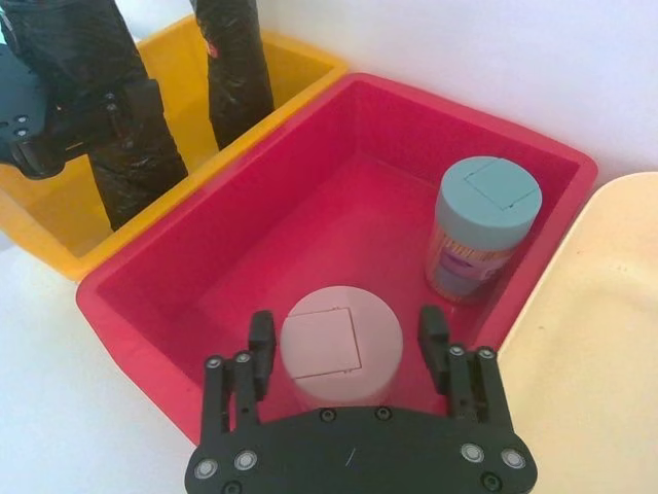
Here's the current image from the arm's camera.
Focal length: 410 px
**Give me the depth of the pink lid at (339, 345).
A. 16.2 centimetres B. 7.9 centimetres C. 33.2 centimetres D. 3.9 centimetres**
A

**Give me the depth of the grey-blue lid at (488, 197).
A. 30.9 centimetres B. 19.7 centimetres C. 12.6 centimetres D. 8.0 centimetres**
B

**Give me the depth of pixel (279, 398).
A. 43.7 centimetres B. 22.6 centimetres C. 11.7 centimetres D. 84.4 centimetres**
B

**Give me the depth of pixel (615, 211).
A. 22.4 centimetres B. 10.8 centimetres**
A

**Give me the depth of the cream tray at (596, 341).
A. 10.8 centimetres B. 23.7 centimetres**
B

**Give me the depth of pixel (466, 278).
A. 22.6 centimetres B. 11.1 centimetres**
A

